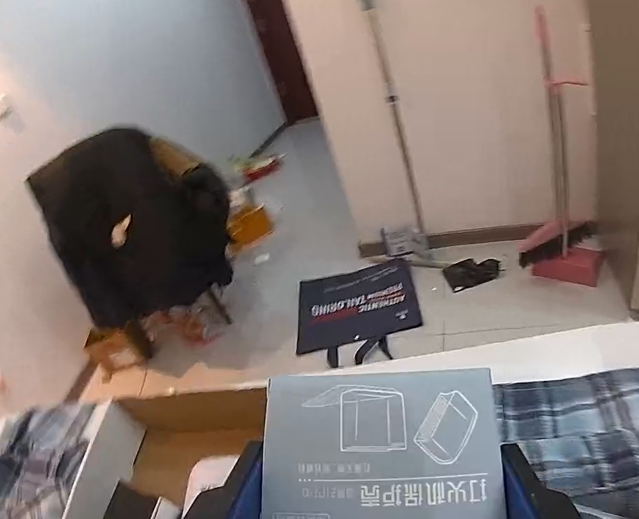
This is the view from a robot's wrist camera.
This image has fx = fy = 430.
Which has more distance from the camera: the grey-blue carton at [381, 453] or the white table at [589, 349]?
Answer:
The white table is further away.
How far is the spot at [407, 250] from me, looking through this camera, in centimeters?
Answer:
Somewhere near 163.5cm.
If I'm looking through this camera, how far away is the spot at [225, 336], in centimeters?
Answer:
Its depth is about 163.6cm.
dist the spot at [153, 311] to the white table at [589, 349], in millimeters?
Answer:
roughly 1422mm
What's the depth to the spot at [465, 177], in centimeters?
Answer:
That's 144.9cm.
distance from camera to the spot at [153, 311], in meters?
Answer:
Somewhere near 1.424m.
